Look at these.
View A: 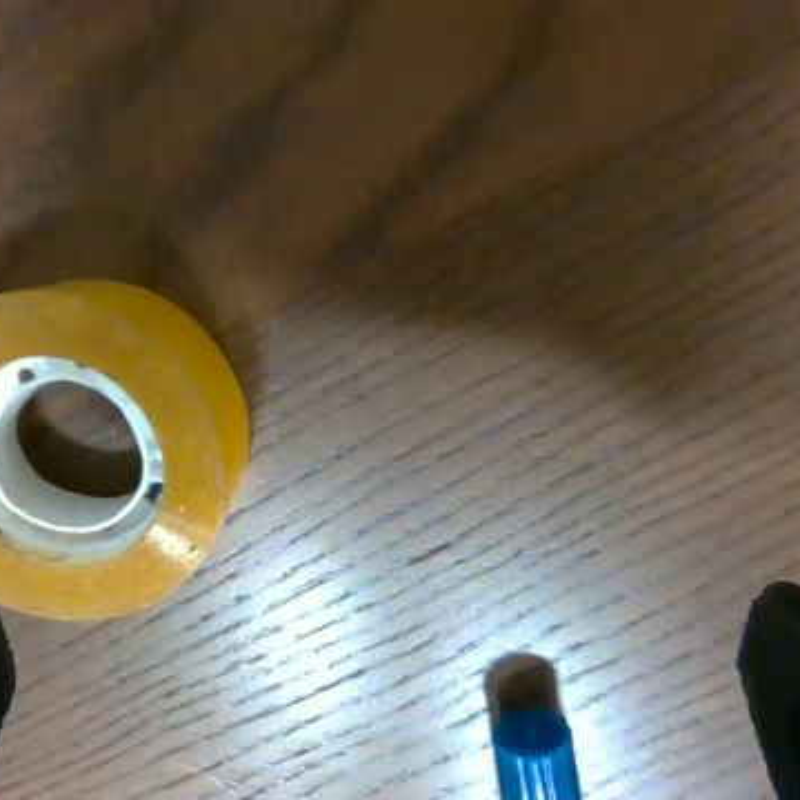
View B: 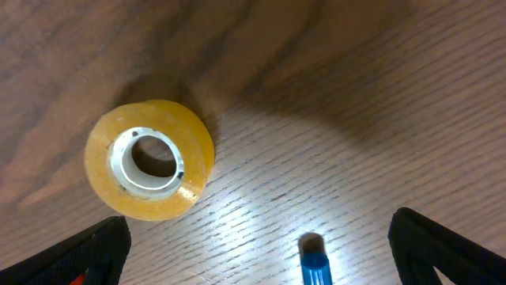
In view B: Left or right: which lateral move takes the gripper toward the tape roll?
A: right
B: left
B: left
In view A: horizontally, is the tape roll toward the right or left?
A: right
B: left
B: left
